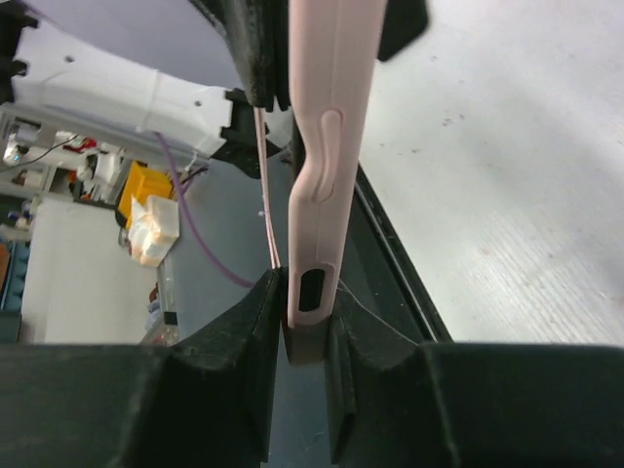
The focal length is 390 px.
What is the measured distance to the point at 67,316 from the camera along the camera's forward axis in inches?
91.70

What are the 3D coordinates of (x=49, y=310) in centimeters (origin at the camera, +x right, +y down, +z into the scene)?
(-155.8, 46.5, 226.8)

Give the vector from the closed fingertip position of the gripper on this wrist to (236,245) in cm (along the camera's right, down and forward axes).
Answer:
(-12.4, 0.3, 51.6)

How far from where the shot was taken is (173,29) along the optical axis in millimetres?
631

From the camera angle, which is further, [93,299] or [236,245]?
[93,299]

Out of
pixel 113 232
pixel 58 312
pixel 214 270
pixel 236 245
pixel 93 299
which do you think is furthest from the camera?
pixel 113 232

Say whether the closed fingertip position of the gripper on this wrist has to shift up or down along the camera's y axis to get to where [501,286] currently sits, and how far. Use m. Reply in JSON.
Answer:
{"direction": "down", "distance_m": 0.025}

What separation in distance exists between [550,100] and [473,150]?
71 mm

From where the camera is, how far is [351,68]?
6.2 cm

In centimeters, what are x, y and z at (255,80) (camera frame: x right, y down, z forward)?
(-1.0, -2.8, 7.0)

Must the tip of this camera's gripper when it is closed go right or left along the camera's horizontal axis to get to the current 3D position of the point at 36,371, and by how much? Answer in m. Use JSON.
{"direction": "left", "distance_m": 0.020}

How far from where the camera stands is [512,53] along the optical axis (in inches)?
13.62

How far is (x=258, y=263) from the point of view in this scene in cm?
60.0

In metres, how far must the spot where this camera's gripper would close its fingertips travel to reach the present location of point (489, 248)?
0.24

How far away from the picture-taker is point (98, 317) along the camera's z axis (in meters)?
2.46

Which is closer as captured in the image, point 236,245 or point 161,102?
point 161,102

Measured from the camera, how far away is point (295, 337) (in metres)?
0.12

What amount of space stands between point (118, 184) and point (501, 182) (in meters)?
1.34

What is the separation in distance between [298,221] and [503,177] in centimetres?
30.1

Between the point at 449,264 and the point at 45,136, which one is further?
the point at 45,136

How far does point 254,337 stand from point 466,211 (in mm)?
310

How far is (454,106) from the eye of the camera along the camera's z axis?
38.3 cm

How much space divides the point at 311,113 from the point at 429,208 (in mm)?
339

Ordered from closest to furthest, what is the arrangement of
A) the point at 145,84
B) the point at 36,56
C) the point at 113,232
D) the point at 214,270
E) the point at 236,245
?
the point at 36,56
the point at 145,84
the point at 236,245
the point at 214,270
the point at 113,232

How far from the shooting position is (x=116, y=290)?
8.687 feet

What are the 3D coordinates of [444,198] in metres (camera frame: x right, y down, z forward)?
(0.130, -0.033, 0.373)

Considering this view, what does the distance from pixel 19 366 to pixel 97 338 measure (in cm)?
277.9
